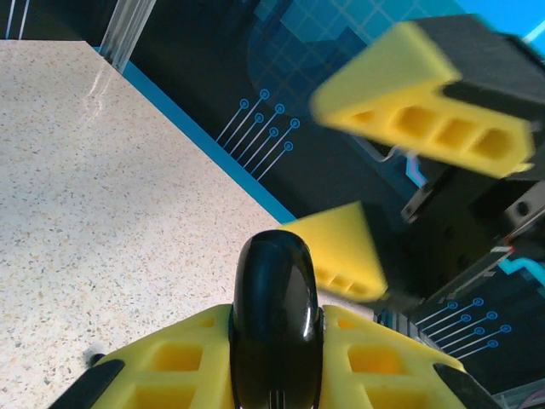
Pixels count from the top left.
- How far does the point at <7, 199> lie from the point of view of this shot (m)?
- 0.321 metres
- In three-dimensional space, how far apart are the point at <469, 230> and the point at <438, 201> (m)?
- 0.025 metres
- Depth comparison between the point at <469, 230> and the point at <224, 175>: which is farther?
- the point at <224, 175>
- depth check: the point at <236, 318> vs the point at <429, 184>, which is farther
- the point at <429, 184>
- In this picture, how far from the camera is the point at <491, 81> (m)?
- 0.086 metres
